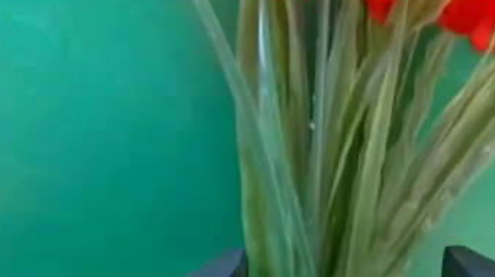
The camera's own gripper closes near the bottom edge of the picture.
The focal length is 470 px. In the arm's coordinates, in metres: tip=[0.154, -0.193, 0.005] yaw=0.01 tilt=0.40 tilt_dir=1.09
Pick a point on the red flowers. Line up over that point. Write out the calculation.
Red flowers: at (344, 224)
Spot straight below the gripper: (357, 270)
Error right in the picture ≈ -0.004 m
Error up in the picture ≈ 0.011 m
Picture right, in the arm's axes = (cos(yaw), sin(yaw)) = (cos(0.01), sin(0.01)) = (1.000, 0.010)
Picture up, in the arm's axes = (-sin(yaw), cos(yaw)) = (-0.010, 1.000)
Move = error right × picture right + error up × picture up = -0.004 × (1.000, 0.010) + 0.011 × (-0.010, 1.000) = (-0.004, 0.011) m
Goal = tip + move = (0.154, -0.193) + (-0.004, 0.011) = (0.150, -0.182) m
Length of the move = √((-0.004)² + 0.011²) = 0.012 m
Lined up already (within 0.02 m)? 0.012 < 0.02, so yes
